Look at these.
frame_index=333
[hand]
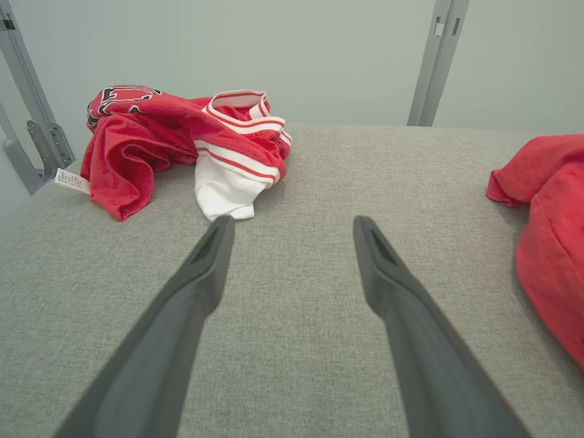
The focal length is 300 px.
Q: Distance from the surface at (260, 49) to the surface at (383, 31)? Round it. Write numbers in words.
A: twenty-seven centimetres
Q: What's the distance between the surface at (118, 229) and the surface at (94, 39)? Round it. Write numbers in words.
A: sixty centimetres
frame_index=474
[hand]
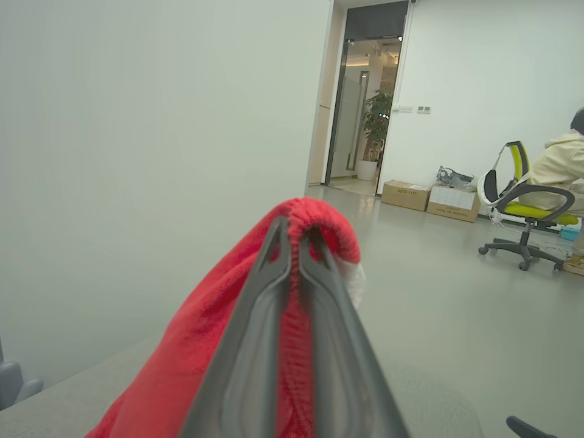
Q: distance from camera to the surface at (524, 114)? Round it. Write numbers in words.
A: two hundred ninety-one centimetres
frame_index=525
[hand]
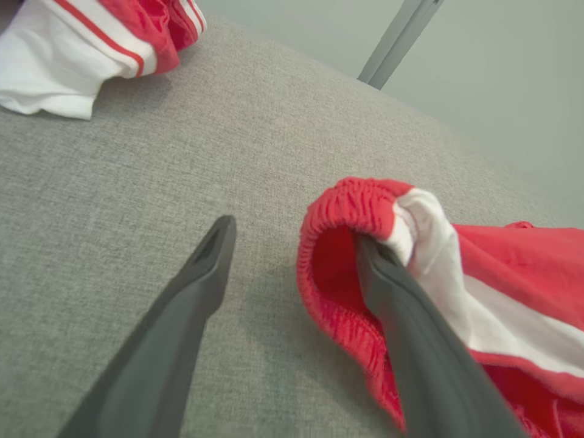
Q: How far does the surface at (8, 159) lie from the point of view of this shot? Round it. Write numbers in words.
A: eleven centimetres
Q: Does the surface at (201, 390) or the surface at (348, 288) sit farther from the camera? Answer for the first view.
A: the surface at (348, 288)
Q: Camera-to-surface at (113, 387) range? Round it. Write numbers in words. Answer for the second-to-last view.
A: thirty-six centimetres
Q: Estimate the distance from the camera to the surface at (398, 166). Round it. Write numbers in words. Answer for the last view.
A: twenty-four centimetres
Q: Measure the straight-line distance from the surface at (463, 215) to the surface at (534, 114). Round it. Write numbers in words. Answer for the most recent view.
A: seventy-eight centimetres
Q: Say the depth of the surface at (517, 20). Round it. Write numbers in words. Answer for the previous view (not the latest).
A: two hundred eighty-three centimetres
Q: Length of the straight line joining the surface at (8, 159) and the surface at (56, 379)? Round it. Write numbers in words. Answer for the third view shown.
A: nine centimetres
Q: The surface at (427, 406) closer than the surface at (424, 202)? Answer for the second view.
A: yep
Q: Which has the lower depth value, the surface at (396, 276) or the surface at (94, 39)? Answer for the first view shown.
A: the surface at (396, 276)
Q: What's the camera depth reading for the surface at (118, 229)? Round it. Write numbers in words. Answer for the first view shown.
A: twenty-five centimetres
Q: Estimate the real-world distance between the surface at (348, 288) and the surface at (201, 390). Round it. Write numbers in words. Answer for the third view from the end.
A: eleven centimetres
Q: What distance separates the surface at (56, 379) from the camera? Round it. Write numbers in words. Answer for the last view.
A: nine centimetres
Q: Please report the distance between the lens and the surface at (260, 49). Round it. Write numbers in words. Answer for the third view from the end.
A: sixty-four centimetres
